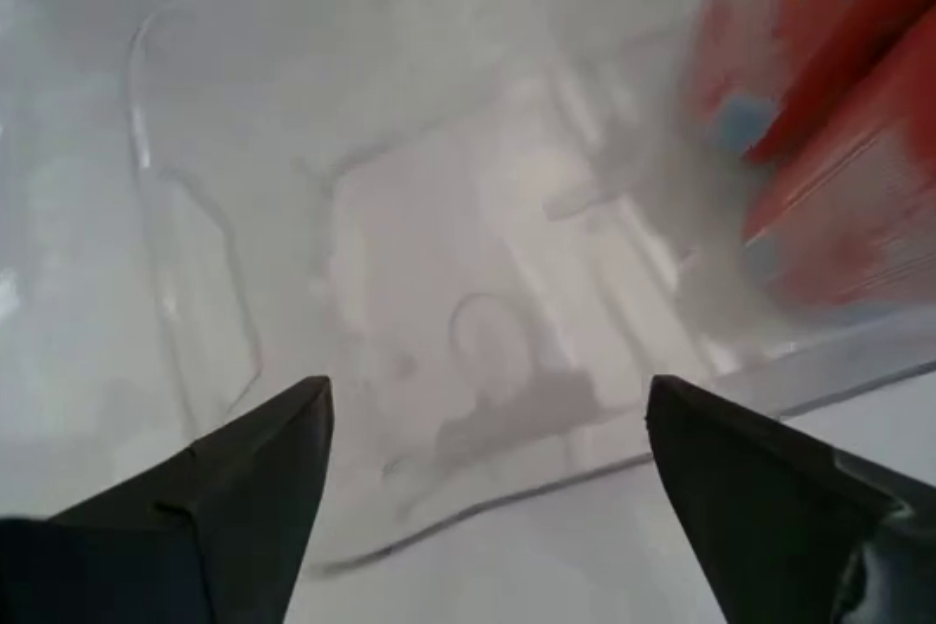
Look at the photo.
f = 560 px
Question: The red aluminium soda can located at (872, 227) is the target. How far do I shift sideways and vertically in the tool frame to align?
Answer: right by 9.7 centimetres, up by 2.7 centimetres

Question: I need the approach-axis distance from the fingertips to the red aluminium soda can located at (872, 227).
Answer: approx. 4.2 centimetres

